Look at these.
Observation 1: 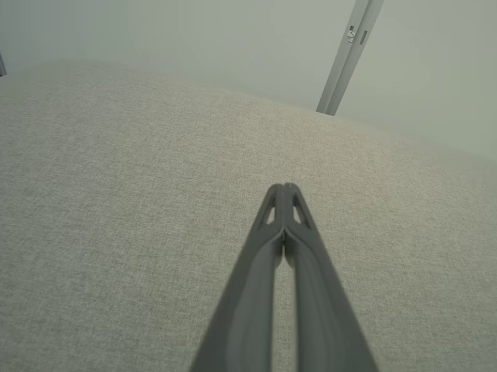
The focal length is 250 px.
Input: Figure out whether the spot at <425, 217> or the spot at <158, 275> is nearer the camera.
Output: the spot at <158, 275>
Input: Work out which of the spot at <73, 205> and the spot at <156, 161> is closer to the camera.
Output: the spot at <73, 205>
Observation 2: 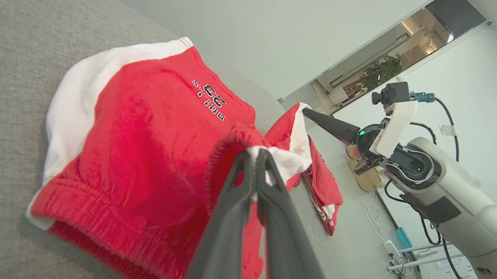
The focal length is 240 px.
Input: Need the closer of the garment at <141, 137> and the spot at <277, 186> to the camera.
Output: the spot at <277, 186>
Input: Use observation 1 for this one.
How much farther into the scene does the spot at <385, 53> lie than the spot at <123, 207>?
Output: 0.439 m
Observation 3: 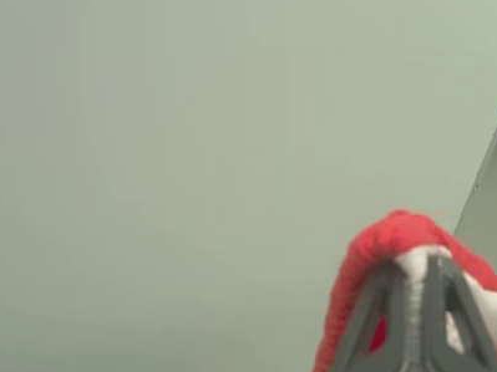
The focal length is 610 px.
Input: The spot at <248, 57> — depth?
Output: 0.764 m
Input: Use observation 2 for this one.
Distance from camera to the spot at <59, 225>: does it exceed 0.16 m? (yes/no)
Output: no
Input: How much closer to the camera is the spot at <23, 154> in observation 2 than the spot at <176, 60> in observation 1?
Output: 0.622 m
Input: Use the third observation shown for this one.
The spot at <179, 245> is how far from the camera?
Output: 0.829 m
